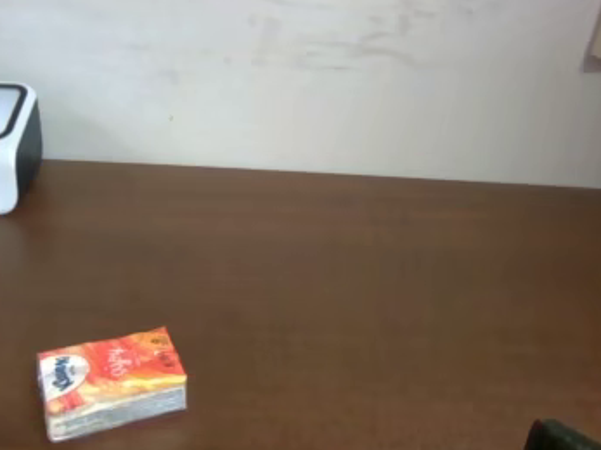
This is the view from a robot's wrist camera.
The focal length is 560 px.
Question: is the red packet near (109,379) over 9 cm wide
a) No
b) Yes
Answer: a) No

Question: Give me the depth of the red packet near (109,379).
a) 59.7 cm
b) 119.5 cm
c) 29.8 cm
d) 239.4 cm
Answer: c) 29.8 cm

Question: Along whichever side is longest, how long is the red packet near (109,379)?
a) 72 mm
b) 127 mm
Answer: a) 72 mm

